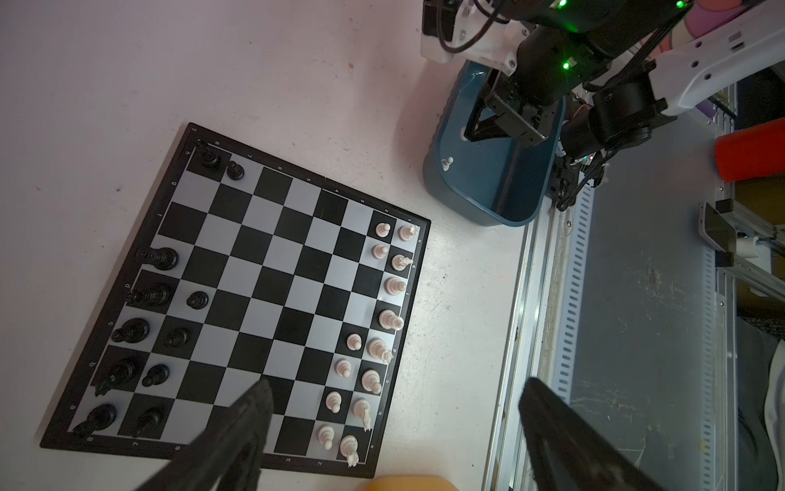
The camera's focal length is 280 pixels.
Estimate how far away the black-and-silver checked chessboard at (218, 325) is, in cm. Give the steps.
Real span ~ 28.5 cm
Endpoints: (114, 283), (390, 396)
Apparent span = sqrt((390 - 114)**2 + (396 - 283)**2) = 298 px
Depth = focal length * real span / apparent span = 280 * 28.5 / 298 = 26.8 cm
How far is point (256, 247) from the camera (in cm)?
28.4
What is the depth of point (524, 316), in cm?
41.0
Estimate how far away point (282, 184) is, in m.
0.301
